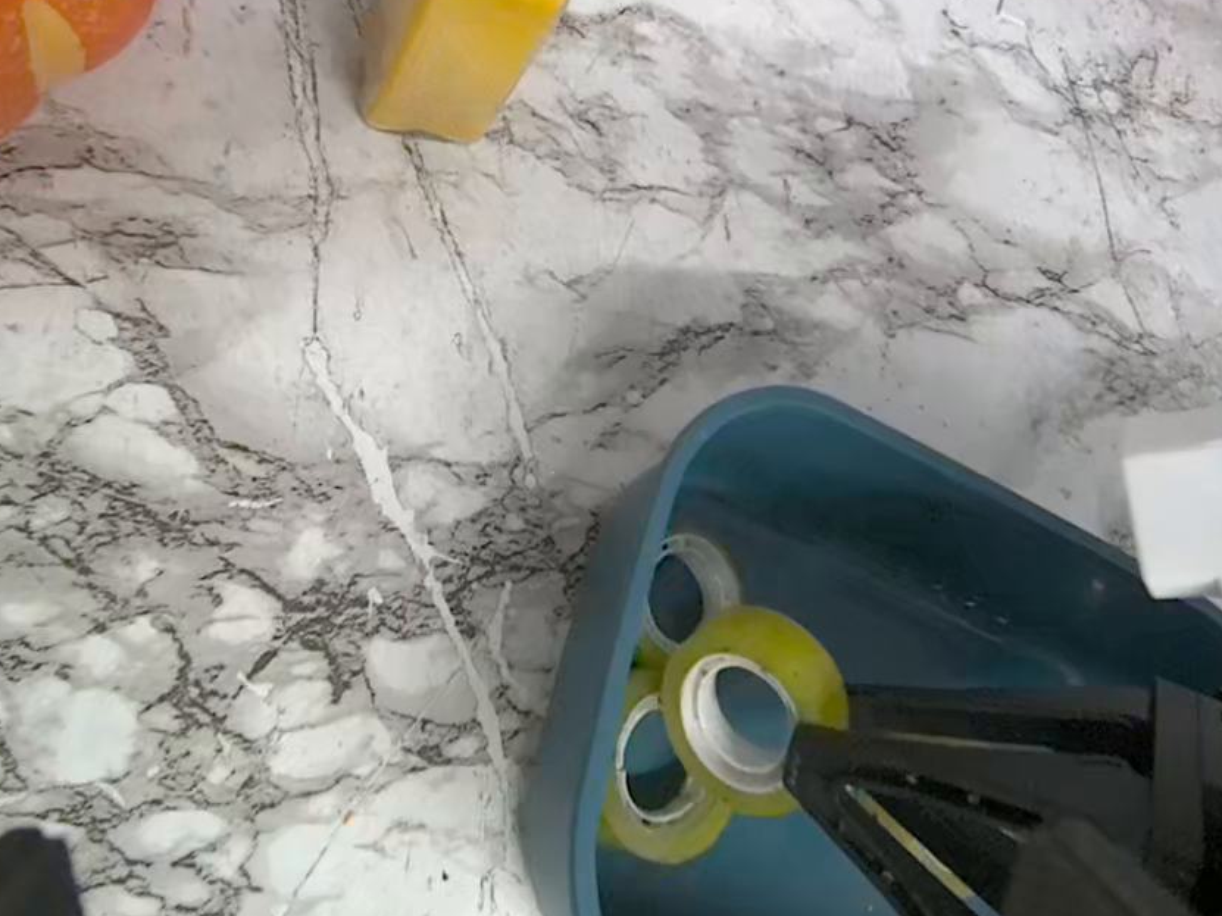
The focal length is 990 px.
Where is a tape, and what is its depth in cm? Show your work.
Position in the image: (735, 747)
Opposite edges: (694, 779), (811, 635)
Size in pixels = sqrt((811 - 694)^2 + (779 - 635)^2) = 186 px
Actual size ≈ 4.9 cm
Depth = focal length * actual size / size in pixels = 990 * 4.9 / 186 = 26.1 cm
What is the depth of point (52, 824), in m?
0.236
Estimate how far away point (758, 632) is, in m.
0.269
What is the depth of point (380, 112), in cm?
31.0
